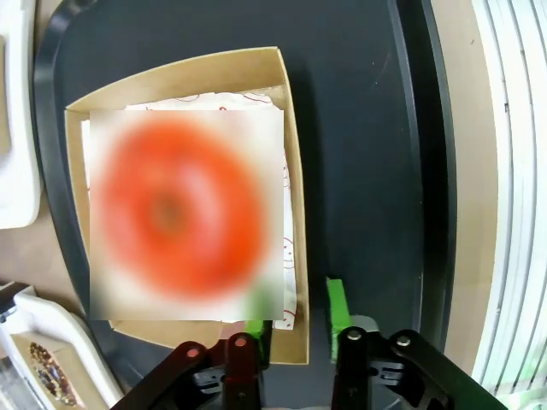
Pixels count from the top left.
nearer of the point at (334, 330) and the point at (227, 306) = the point at (334, 330)
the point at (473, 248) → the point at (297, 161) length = 103 mm
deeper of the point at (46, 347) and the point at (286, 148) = the point at (46, 347)
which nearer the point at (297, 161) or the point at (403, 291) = the point at (297, 161)
